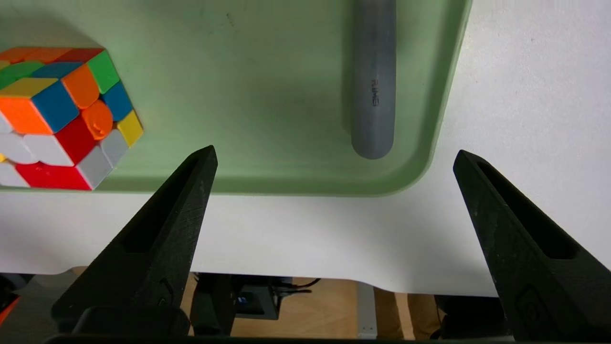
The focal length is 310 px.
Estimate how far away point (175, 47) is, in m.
0.165
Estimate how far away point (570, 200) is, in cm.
21.4
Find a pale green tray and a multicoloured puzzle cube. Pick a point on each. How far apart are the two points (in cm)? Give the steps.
Pale green tray: pixel (232, 65), depth ≈ 16.9 cm
Multicoloured puzzle cube: pixel (70, 128), depth ≈ 14.7 cm
Offset across the image ≈ 8.2 cm
Depth offset = 16.9 - 14.7 = 2.2 cm
Straight-line distance = √(offset across the image² + depth offset²) = √(8.2² + 2.2²) = 8.5 cm
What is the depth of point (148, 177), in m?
0.236
